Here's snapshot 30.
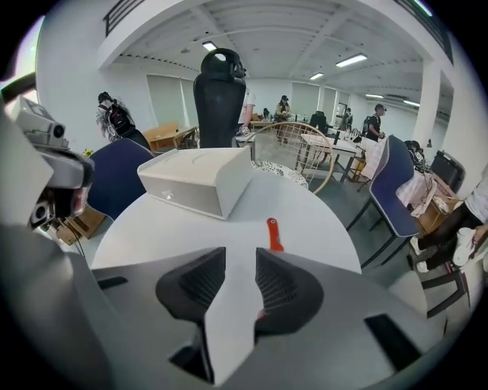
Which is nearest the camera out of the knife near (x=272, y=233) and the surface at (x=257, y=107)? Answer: the knife near (x=272, y=233)
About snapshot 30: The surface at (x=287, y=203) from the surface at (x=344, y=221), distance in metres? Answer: 1.177 meters
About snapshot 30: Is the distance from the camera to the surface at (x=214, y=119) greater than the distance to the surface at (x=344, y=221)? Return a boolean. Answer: false
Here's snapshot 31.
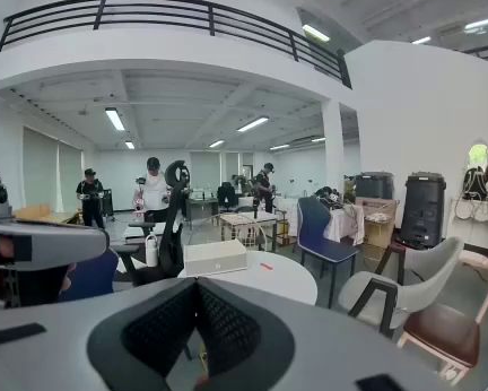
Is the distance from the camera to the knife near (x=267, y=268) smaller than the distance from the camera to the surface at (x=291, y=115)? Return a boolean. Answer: true
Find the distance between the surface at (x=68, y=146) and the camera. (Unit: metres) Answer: 3.182 meters
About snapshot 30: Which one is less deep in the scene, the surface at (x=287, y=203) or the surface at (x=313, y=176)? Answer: the surface at (x=287, y=203)
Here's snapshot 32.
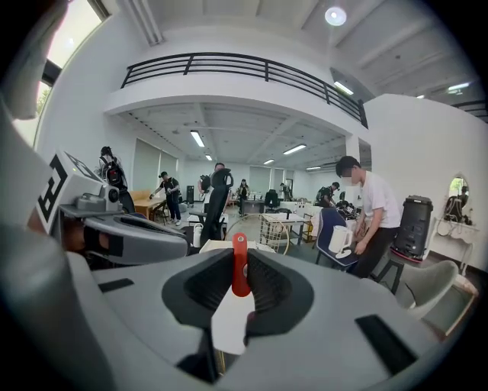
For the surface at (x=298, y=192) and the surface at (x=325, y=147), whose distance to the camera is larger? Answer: the surface at (x=298, y=192)
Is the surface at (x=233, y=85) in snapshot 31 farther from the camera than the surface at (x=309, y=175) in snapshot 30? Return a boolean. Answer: true
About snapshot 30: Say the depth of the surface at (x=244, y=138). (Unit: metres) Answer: 1.341 meters
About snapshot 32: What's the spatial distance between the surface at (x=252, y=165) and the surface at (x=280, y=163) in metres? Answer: 1.279 meters
